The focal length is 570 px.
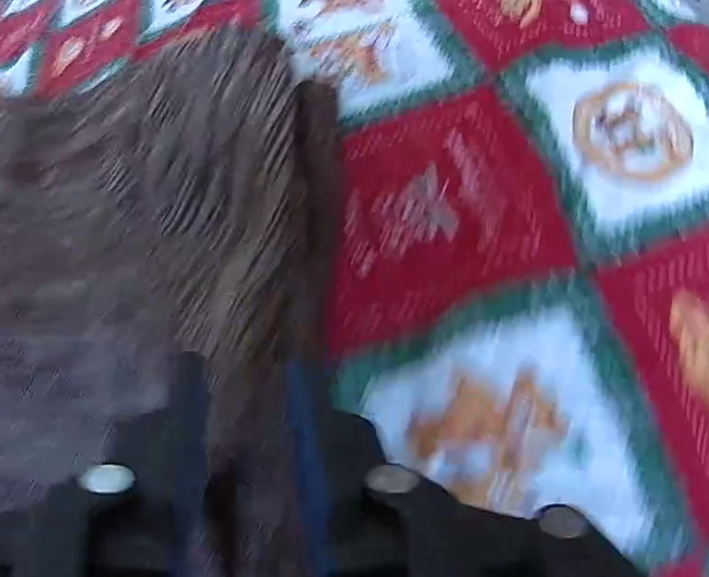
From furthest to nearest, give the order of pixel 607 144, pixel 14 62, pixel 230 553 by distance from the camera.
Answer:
pixel 14 62, pixel 607 144, pixel 230 553

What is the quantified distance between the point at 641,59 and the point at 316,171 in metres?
0.151

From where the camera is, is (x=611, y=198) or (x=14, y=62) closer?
(x=611, y=198)

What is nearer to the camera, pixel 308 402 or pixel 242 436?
pixel 308 402

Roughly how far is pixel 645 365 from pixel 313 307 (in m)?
0.110

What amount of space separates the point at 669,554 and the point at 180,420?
0.138 m

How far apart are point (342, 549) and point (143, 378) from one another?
12.2cm

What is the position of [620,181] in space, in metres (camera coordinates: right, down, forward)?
(0.097, -0.035, 0.188)

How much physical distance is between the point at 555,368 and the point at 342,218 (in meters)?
0.096

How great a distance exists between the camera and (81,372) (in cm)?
17.3

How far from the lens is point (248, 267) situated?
0.619 feet

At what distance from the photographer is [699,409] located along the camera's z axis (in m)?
0.146

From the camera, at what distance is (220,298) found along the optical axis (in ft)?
0.608

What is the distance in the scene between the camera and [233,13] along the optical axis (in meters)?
0.314

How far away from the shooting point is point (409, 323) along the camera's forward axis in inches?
7.34

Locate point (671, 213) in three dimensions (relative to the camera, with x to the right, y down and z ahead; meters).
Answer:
(0.112, -0.022, 0.177)

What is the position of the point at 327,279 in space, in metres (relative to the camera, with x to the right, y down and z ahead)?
(-0.009, -0.003, 0.200)

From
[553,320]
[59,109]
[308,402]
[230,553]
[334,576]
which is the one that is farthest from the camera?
[59,109]

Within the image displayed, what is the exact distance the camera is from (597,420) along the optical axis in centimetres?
15.5

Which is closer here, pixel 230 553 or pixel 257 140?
pixel 230 553

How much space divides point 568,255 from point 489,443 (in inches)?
2.60

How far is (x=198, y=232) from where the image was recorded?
0.202 m

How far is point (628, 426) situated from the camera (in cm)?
15.1
